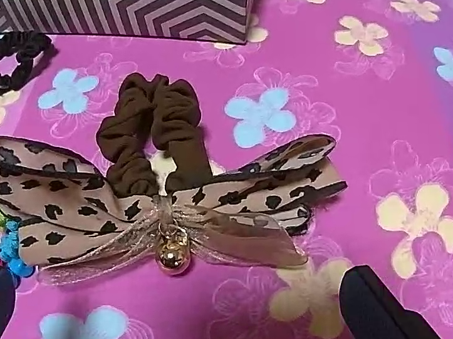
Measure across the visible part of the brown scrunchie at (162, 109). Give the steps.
Physical size ≈ 4.8 cm
Opposite edges: (98, 143), (198, 124)
Size in the image = √((198 − 98)² + (143 − 124)²) = 102 px
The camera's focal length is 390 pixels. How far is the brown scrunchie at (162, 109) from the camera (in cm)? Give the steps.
Depth = focal length × physical size / size in the image = 390 × 4.8 / 102 = 18.4 cm
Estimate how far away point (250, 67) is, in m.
0.22
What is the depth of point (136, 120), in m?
0.18
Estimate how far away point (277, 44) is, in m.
0.23
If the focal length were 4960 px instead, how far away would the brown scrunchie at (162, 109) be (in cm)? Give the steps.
Depth = focal length × physical size / size in the image = 4960 × 4.8 / 102 = 233.4 cm
